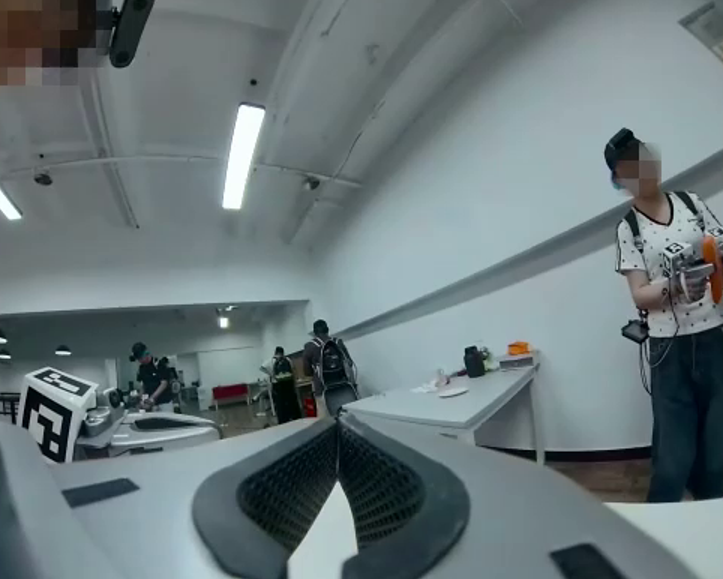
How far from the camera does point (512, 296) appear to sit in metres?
1.507

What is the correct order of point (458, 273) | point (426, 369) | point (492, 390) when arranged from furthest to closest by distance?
point (426, 369) → point (458, 273) → point (492, 390)

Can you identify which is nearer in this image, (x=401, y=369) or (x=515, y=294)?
(x=515, y=294)

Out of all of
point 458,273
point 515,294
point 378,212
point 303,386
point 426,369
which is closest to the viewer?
point 515,294

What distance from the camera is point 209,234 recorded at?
2.975 m

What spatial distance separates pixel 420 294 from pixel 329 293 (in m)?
1.693

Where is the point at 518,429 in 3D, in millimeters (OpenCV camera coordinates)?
(1186, 1014, 1348)

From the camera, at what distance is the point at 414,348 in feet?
7.428

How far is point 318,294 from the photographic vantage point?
12.009ft

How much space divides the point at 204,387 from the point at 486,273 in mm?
6053

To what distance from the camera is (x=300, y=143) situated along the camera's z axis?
85.40 inches

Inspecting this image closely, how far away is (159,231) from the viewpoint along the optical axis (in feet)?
8.380

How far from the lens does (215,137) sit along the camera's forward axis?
1825mm

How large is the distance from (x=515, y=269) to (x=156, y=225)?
4.321m

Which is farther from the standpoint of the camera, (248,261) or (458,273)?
(248,261)

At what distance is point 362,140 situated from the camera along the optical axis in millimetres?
2128

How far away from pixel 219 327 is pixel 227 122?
5045 mm

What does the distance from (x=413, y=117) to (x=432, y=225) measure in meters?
1.150

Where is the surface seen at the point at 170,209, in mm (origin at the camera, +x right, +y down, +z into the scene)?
(-2611, -1157, 2431)

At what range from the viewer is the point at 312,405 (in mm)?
3097

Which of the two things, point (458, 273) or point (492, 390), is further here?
point (458, 273)

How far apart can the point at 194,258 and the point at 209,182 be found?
1134mm

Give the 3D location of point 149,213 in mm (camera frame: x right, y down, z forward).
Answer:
(-2931, -1114, 2323)
